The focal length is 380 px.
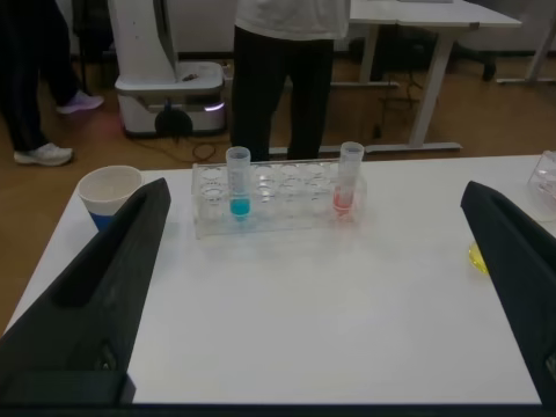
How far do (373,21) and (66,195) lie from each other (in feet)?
5.135

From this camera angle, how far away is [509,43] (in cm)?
356.5

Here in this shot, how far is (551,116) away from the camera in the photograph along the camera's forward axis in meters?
2.561

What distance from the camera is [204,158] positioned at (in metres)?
2.002

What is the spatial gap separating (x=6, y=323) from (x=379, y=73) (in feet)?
9.344

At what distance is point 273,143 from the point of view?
7.062 feet

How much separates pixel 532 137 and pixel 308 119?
1762 mm

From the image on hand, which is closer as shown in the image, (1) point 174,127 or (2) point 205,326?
(2) point 205,326

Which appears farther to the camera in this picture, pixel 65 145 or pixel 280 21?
pixel 65 145

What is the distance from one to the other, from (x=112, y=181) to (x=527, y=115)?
9.603 ft

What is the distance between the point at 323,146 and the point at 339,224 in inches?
62.22

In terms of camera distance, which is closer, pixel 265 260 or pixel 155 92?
pixel 265 260

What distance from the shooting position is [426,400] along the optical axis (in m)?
0.361

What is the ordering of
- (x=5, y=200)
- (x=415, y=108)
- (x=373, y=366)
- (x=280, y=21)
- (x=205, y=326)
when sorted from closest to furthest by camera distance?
(x=373, y=366) → (x=205, y=326) → (x=280, y=21) → (x=5, y=200) → (x=415, y=108)

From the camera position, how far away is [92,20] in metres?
2.606

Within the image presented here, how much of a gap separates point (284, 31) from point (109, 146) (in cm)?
135.7

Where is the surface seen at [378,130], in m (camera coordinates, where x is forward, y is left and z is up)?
(2.224, -0.600, 0.468)

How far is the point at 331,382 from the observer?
14.65 inches

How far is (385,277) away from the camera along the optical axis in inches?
18.84

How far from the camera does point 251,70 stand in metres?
1.181

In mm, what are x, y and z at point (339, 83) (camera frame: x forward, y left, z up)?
(2841, -474, 951)

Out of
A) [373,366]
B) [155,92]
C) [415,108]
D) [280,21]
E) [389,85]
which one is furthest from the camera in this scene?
[389,85]

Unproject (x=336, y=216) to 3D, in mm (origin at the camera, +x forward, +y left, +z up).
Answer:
(556, -87, -11)
